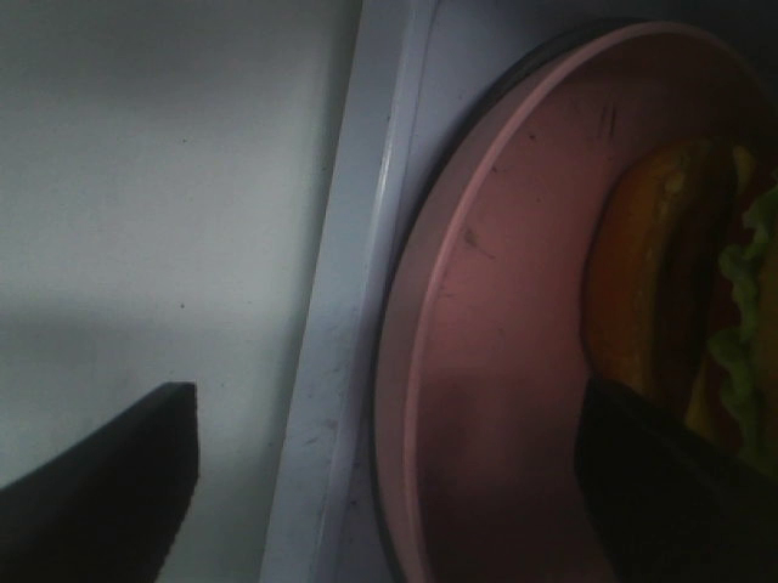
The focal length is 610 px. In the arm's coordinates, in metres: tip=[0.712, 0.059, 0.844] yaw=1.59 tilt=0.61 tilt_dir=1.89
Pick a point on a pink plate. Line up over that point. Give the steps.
Pink plate: at (481, 363)
Spot straight below the gripper: (221, 318)
Gap right in the image: about 0.063 m
Gap up in the image: about -0.011 m
Image right, in the arm's axes = (cos(yaw), sin(yaw)) = (cos(1.59), sin(1.59)) = (-0.019, 1.000)
Image up, in the arm's axes = (-sin(yaw), cos(yaw)) = (-1.000, -0.019)
Move = gap right * image right + gap up * image up = 0.063 * (-0.019, 1.000) + (-0.011) * (-1.000, -0.019) = (0.010, 0.063) m
Target = tip + move = (0.712, 0.059) + (0.010, 0.063) = (0.722, 0.122) m
Distance to move = sqrt(0.010^2 + 0.063^2) = 0.064 m
Lined up before the move (within 0.02 m)? 0.064 >= 0.02, so no
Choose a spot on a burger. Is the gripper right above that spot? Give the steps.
Burger: at (678, 324)
Spot straight below the gripper: (221, 318)
Gap right in the image: about 0.111 m
Gap up in the image: about 0.002 m
Image right, in the arm's axes = (cos(yaw), sin(yaw)) = (cos(1.59), sin(1.59)) = (-0.019, 1.000)
Image up, in the arm's axes = (-sin(yaw), cos(yaw)) = (-1.000, -0.019)
Move = gap right * image right + gap up * image up = 0.111 * (-0.019, 1.000) + 0.002 * (-1.000, -0.019) = (-0.004, 0.111) m
Target = tip + move = (0.712, 0.059) + (-0.004, 0.111) = (0.708, 0.170) m
Distance to move = sqrt((-0.004)^2 + 0.111^2) = 0.111 m
Lined up (within 0.02 m)? 0.111 >= 0.02, so no
